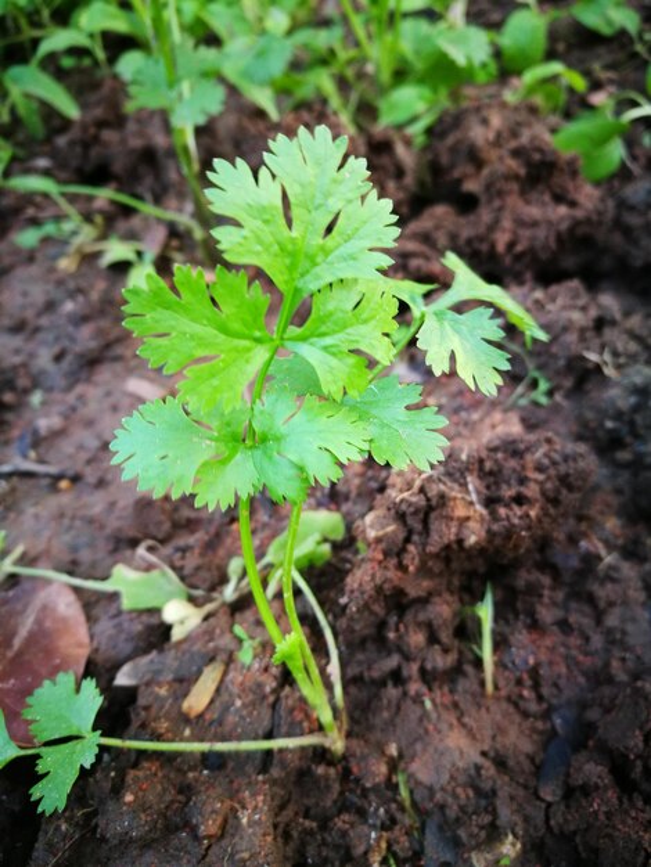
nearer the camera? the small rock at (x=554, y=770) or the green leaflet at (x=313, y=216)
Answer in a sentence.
Of the small rock at (x=554, y=770) and the green leaflet at (x=313, y=216), the one in front from the camera's view is the green leaflet.
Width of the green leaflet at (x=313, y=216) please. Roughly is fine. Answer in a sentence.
A grasp on the green leaflet at (x=313, y=216) requires a jaw opening of about 1 inch.
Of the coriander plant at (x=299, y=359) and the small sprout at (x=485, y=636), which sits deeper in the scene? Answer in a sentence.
For the coriander plant at (x=299, y=359) versus the small sprout at (x=485, y=636), the deeper object is the small sprout.
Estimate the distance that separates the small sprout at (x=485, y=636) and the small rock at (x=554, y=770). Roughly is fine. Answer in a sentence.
As the crow flies, the small sprout at (x=485, y=636) to the small rock at (x=554, y=770) is 1 inch.
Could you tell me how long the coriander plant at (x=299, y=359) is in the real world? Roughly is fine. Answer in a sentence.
The estimate for the length of the coriander plant at (x=299, y=359) is 3 inches.
